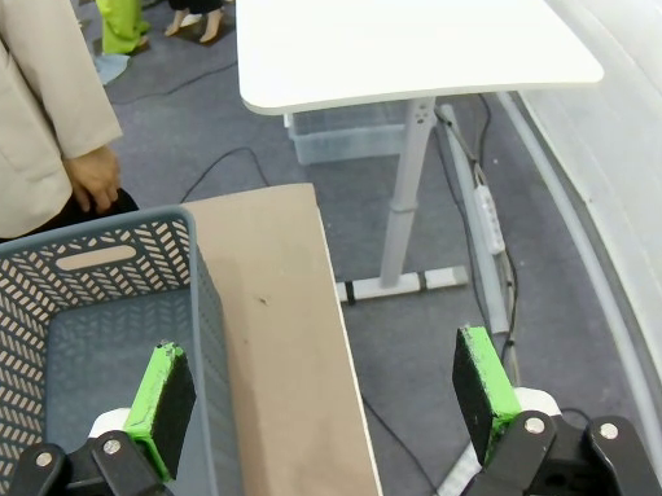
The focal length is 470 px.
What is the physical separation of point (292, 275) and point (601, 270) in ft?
4.344

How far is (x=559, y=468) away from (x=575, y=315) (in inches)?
58.09

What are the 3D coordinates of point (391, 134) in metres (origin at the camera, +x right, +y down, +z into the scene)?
(0.216, -0.404, 1.635)

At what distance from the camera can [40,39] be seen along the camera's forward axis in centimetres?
48.1

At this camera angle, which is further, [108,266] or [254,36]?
[254,36]

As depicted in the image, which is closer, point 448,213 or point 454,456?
point 454,456

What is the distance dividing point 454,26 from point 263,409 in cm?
64.0

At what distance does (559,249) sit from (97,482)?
5.341ft

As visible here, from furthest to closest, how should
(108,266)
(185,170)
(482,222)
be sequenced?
(185,170), (482,222), (108,266)

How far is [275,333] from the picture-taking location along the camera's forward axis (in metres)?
0.444

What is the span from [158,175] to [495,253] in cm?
124.0

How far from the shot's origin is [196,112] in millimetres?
1872

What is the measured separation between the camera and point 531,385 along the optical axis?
1.253 metres

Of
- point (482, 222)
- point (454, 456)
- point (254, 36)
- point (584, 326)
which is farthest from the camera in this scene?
point (482, 222)

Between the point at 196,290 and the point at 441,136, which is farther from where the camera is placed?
the point at 441,136

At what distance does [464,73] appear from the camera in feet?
2.073

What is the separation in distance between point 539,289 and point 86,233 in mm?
1371

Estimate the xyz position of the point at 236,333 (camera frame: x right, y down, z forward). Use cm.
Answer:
(-9.1, 8.3, 44.6)

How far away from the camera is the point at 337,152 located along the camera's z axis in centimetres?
168.8

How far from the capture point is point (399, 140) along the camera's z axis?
5.438 feet

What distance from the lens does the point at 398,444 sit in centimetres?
119.4

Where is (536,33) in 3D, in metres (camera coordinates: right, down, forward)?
(0.346, -0.361, 0.686)

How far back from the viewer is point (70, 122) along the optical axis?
0.578 meters
